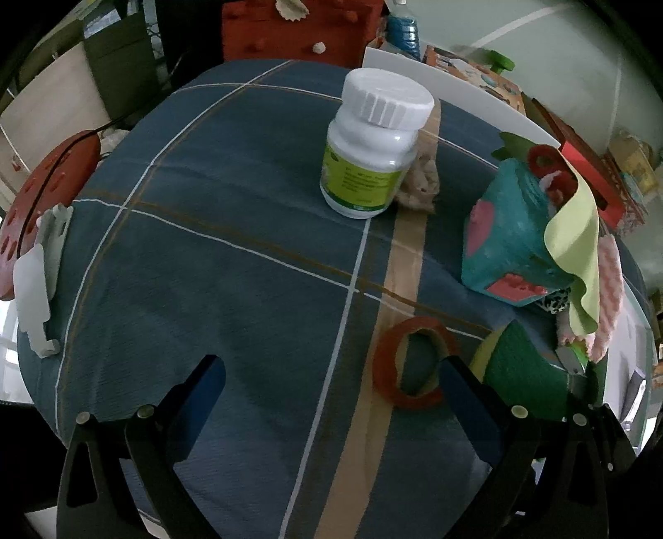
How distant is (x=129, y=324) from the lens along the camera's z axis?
129 millimetres

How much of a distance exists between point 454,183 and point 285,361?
0.706 feet

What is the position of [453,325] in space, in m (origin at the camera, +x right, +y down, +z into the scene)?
(0.086, 0.028, 0.160)

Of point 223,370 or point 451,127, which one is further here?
point 451,127

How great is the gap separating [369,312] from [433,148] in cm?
19.5

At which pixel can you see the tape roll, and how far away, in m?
(414, 365), 0.148 m

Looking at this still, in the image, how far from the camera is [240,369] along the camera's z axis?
0.134 meters

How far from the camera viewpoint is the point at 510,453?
4.6cm

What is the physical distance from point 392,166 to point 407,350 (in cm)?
11.2

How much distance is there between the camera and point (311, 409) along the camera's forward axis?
0.131 meters

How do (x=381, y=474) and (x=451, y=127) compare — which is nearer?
(x=381, y=474)

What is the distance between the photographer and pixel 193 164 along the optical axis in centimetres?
17.9

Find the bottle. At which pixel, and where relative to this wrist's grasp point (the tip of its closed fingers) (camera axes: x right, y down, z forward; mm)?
[373,145], offset (24, -110, -9)

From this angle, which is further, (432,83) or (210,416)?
(432,83)

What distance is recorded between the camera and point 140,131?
196 mm

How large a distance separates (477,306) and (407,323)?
0.223ft

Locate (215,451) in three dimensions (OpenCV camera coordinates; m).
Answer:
(-0.066, 0.095, 0.113)

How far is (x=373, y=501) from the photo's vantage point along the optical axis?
112 millimetres

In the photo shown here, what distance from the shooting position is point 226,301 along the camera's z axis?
0.146 meters
